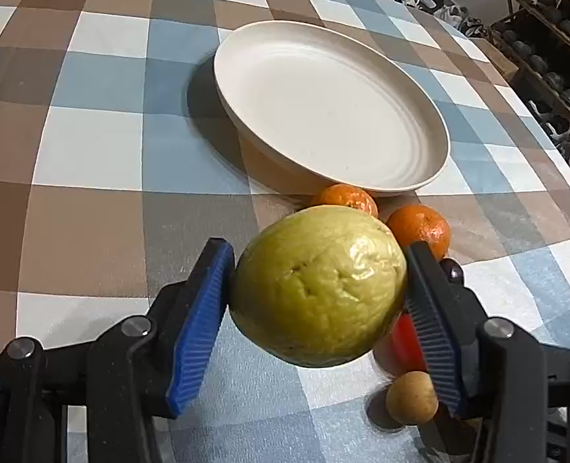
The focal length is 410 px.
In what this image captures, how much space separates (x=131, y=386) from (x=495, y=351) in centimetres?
7.1

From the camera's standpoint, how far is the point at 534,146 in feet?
1.400

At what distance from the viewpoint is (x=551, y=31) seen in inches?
55.74

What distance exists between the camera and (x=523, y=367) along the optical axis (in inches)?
2.63

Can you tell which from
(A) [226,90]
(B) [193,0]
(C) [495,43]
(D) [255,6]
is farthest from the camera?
(C) [495,43]

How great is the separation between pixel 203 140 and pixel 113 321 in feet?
0.440

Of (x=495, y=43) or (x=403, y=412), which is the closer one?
(x=403, y=412)

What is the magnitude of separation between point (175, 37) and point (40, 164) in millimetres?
176

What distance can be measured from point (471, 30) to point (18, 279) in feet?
7.204

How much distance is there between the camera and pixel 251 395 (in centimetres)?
18.0

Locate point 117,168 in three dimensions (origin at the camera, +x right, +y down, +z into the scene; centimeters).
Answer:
(-9.9, -3.3, 22.3)

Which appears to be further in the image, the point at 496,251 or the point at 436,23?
the point at 436,23

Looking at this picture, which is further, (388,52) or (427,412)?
(388,52)

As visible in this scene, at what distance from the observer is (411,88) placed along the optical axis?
0.347 m

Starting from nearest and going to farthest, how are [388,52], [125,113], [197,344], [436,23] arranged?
1. [197,344]
2. [125,113]
3. [388,52]
4. [436,23]

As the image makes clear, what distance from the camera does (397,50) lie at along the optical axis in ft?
1.461

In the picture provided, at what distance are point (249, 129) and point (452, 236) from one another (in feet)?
0.546

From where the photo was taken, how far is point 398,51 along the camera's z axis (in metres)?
0.444

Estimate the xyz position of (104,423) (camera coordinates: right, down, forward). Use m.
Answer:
(-0.031, 0.035, 0.060)

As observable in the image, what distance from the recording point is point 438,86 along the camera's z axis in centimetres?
42.4

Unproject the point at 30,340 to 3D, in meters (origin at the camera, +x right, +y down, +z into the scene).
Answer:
(-0.058, 0.028, 0.079)

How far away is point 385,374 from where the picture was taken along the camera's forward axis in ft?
0.676

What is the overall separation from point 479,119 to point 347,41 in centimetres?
18.2
